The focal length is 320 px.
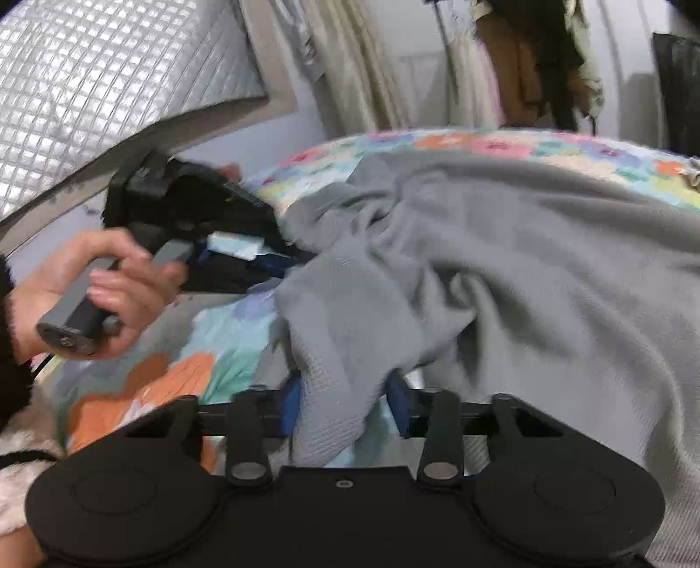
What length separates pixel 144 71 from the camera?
0.734 meters

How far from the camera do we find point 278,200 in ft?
1.878

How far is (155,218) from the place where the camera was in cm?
22.2

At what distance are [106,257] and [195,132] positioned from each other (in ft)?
3.630

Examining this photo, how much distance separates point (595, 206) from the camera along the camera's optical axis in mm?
223

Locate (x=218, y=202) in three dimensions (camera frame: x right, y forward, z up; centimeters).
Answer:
(-9.8, 23.3, 7.9)

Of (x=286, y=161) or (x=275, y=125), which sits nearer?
(x=286, y=161)

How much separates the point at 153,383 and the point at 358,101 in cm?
136.8

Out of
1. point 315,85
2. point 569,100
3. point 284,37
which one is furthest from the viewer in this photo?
point 315,85

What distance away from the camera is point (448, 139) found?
0.702 metres

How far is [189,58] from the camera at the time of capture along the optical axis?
83.2cm

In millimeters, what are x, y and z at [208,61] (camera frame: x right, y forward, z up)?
(-512, 896, 917)

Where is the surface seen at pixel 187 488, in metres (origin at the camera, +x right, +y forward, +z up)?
(-0.028, 0.047, -0.033)

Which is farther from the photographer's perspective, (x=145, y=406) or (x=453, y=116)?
(x=453, y=116)

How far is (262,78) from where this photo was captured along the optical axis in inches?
45.60

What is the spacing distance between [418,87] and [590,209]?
148.4 centimetres

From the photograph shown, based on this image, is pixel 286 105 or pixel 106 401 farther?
pixel 286 105

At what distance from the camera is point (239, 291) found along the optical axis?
0.302m

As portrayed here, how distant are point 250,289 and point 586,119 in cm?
119.3

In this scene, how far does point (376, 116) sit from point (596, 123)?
949 millimetres

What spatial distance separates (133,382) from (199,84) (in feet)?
3.690

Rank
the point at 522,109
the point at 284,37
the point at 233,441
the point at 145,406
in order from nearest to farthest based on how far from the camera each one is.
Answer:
the point at 233,441 < the point at 145,406 < the point at 522,109 < the point at 284,37

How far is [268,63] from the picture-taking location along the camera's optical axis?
3.772 feet
